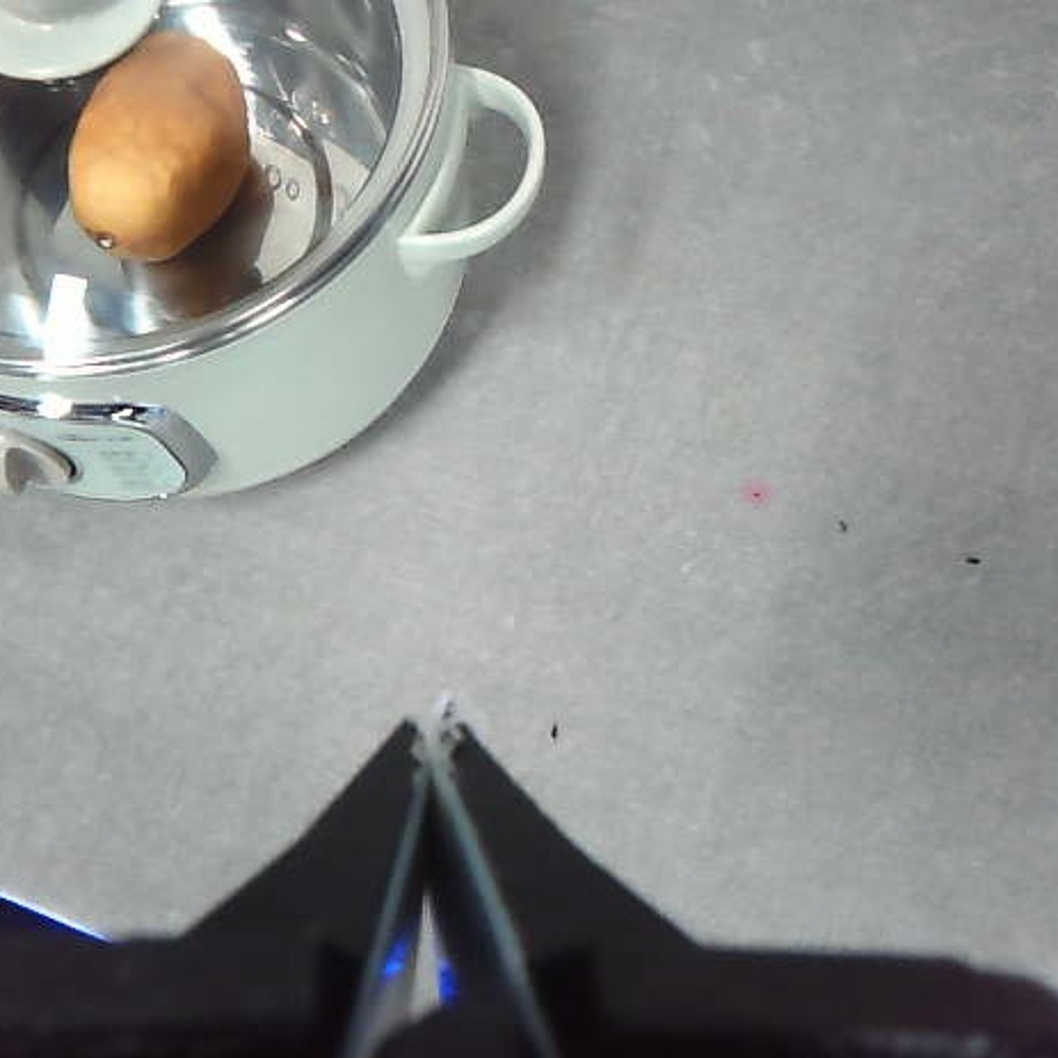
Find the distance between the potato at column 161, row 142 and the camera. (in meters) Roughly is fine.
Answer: Somewhere near 0.37 meters.
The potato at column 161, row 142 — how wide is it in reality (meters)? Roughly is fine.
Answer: Around 0.08 meters across.
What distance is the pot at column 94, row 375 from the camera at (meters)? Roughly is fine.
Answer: It's roughly 0.32 meters from the lens.
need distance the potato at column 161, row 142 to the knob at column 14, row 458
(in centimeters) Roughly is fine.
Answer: approx 12 centimeters
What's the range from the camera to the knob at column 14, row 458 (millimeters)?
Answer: 357 millimeters from the camera.
